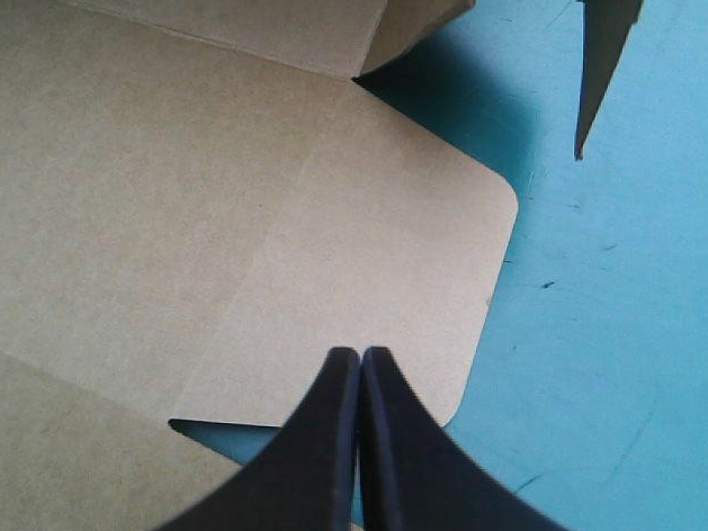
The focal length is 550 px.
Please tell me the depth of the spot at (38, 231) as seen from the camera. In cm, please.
24.9 centimeters
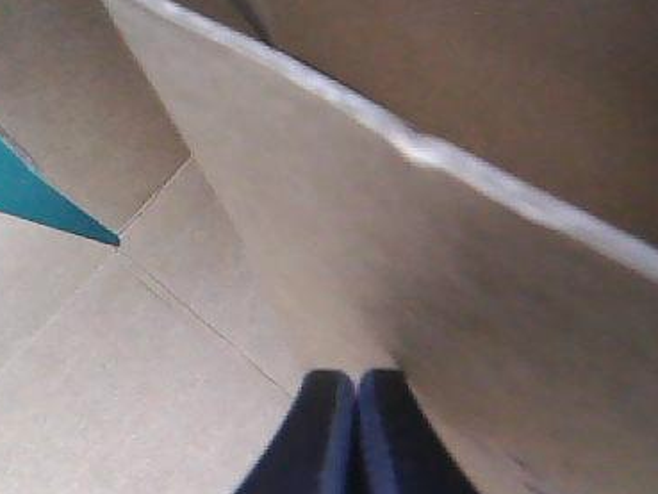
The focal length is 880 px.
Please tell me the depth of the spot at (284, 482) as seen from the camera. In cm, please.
9.0 centimeters
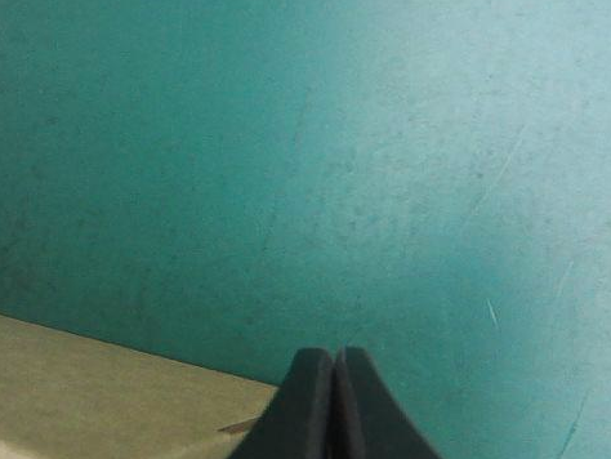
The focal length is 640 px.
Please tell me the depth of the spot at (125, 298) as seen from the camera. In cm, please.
30.3 centimeters
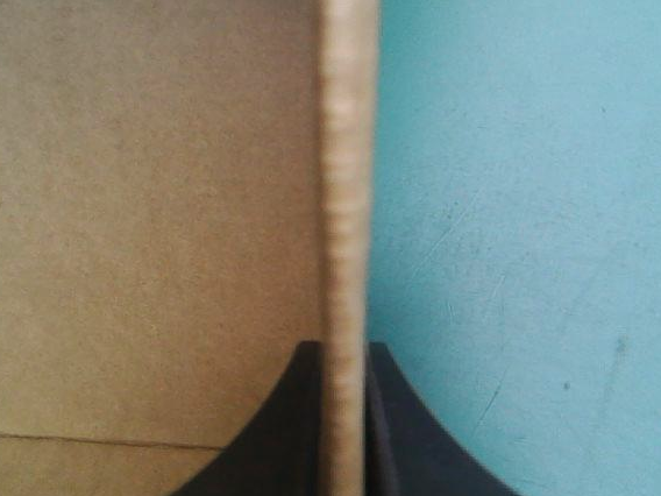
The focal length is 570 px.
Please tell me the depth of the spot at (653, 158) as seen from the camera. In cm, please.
34.8 centimeters
